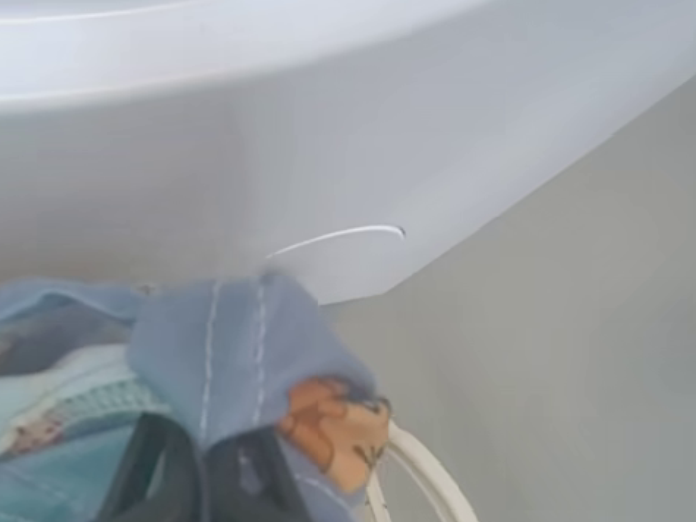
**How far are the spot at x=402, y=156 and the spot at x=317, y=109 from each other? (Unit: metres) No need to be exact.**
Approximately 0.07 metres.

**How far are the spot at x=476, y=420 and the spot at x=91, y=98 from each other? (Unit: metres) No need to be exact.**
Approximately 0.39 metres.

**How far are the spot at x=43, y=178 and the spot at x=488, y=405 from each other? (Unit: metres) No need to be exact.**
Approximately 0.38 metres.

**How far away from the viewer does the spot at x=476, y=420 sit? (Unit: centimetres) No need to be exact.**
Approximately 49 centimetres.

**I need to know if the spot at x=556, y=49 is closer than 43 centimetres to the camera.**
Yes.

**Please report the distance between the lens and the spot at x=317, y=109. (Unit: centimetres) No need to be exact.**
Approximately 20 centimetres.

